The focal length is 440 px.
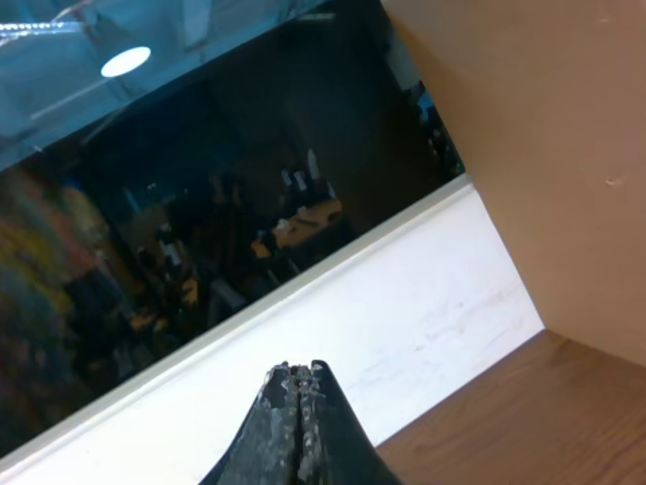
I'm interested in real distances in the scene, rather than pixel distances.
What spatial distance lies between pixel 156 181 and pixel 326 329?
626 millimetres

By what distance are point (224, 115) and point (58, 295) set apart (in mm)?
619

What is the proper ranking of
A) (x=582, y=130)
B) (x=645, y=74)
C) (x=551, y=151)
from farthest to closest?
(x=551, y=151)
(x=582, y=130)
(x=645, y=74)

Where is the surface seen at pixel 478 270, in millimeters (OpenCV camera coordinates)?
(319, 57, 931)

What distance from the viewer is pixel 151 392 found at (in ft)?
2.493

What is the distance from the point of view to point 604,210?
67.6 centimetres

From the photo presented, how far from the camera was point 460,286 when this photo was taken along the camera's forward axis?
3.025 ft

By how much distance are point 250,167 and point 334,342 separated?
579 mm

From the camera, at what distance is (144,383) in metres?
0.773

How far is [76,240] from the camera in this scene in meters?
0.974

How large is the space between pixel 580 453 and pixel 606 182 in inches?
16.23

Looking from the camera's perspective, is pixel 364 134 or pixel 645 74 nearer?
pixel 645 74

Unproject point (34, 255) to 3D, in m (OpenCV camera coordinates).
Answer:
(-0.653, 0.029, 0.935)

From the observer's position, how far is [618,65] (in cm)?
53.4

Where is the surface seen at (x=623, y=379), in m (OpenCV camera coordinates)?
(0.514, 0.234, 0.787)

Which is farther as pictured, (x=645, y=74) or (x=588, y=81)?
(x=588, y=81)

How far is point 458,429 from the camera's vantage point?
853mm

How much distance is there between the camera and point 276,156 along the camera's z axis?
122.3 cm

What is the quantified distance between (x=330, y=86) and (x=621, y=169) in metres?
0.811

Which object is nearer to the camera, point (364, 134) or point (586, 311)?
point (586, 311)

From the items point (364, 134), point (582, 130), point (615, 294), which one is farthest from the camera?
point (364, 134)

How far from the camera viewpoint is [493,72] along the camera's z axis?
0.688 m

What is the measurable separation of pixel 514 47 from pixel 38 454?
1004mm
